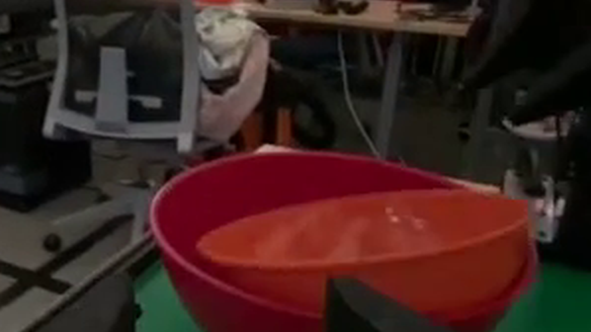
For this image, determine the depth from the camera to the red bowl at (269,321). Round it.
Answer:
35 centimeters
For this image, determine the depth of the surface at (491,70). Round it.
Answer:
40 centimeters
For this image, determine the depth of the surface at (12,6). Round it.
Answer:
339 centimeters
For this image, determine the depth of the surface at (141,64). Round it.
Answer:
192 centimeters
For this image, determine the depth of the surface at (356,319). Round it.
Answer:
9 centimeters
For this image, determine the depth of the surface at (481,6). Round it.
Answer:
277 centimeters
